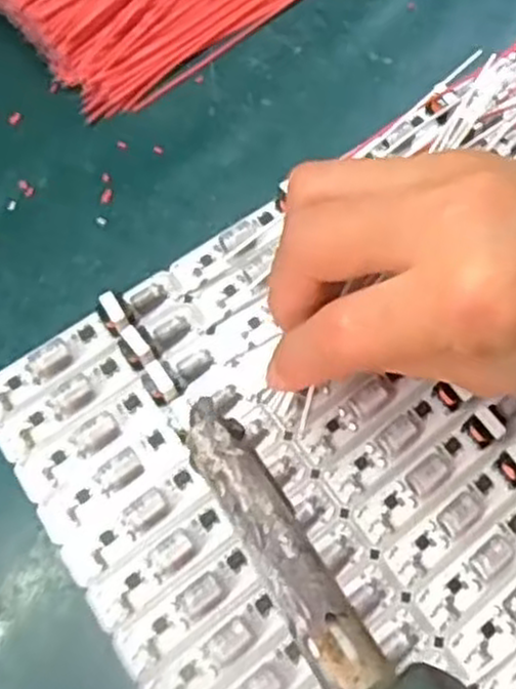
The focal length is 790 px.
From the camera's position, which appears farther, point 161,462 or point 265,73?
point 265,73

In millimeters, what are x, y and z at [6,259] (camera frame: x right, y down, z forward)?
(-89, -32, 292)

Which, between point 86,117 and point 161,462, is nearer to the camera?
point 161,462

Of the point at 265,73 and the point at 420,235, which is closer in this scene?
the point at 420,235

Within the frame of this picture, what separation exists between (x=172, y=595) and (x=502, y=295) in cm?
13.6

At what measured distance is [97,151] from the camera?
0.307 metres

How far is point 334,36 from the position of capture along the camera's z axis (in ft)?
1.059

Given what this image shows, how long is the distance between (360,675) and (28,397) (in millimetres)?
162

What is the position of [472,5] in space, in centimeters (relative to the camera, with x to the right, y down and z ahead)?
(9.7, -15.3, 33.2)

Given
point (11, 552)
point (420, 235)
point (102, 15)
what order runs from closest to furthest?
point (420, 235) → point (11, 552) → point (102, 15)

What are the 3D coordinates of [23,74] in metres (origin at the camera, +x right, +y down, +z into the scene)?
(-0.095, -0.110, 0.318)

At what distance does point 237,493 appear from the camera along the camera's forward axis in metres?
0.187

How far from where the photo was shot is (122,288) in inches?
11.30

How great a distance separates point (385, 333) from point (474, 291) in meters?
0.029

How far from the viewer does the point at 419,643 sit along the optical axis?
246 mm

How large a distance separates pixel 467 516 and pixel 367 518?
3.1 cm

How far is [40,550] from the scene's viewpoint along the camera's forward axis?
0.260 m

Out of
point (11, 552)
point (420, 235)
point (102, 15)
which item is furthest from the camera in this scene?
point (102, 15)

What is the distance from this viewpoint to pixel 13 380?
277 millimetres

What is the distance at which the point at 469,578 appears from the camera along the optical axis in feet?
0.827

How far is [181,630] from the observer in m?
0.252

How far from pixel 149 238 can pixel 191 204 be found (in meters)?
0.021

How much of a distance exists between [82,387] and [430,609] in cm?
12.8
